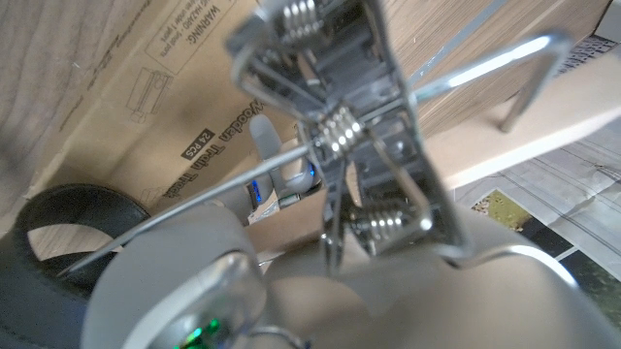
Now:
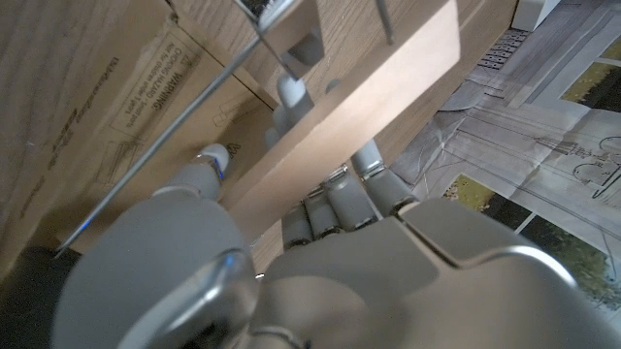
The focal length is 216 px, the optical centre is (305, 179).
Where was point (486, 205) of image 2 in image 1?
[519, 227]
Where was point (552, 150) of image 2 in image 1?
[615, 182]
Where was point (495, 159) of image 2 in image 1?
[540, 180]
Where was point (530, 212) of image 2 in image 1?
[571, 246]
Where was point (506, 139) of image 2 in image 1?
[560, 160]
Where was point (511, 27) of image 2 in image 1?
[594, 34]
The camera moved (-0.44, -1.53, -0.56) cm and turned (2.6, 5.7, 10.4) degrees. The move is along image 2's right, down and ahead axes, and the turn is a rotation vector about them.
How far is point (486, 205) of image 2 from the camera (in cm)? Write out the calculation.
In image 1: (519, 227)
Lens distortion: small
Corrected for the turn = (519, 227) rotated by (-2.6, -5.7, -10.4) degrees = (487, 198)
Parallax in y = 198 - 205 = -7 px, too small to triangulate
Depth by eye ≈ 41.0 cm
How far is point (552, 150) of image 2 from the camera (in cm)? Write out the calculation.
In image 1: (615, 182)
Lens distortion: small
Corrected for the turn = (615, 182) rotated by (-2.6, -5.7, -10.4) degrees = (553, 143)
Parallax in y = 143 - 150 = -7 px, too small to triangulate
Depth by eye ≈ 37.6 cm
